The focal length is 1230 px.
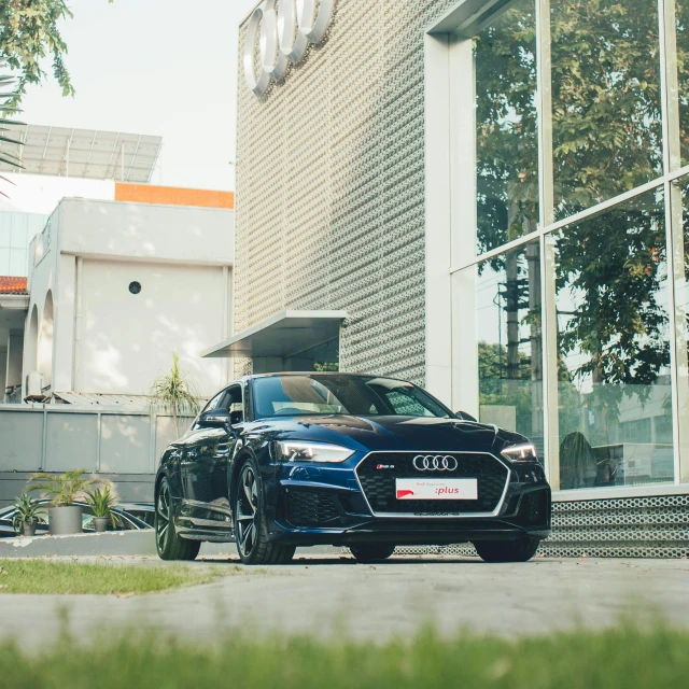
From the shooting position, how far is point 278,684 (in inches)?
88.5

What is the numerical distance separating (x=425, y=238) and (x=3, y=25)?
1290 centimetres

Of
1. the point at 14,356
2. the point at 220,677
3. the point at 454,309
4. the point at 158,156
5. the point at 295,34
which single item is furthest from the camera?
the point at 158,156

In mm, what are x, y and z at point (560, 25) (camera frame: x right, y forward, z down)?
(2133, 12188, -3154)

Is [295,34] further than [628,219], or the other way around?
[295,34]

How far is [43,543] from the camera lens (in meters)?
16.9

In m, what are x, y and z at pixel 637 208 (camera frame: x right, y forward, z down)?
(2.50, 10.52, -1.16)

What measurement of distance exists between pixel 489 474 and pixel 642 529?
2509mm

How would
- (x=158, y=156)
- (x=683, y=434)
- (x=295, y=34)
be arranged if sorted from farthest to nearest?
(x=158, y=156) → (x=295, y=34) → (x=683, y=434)

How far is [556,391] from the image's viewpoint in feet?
38.1

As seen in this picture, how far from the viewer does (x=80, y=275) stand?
35.3 metres

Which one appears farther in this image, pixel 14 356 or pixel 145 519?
pixel 14 356

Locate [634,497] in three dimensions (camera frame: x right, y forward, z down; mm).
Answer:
(2380, 10117, 1258)

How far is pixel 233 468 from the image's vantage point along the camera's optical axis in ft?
28.5

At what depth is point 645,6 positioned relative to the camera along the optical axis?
10.7 meters

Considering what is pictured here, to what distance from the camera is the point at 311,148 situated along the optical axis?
1839cm

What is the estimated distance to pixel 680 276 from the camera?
977 cm

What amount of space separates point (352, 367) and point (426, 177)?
3.26m

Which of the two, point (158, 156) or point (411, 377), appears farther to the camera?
point (158, 156)

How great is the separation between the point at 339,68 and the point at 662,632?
1545 cm

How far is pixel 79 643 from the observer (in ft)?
9.07

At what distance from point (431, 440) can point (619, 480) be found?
314cm

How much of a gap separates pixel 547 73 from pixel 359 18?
5.34 m
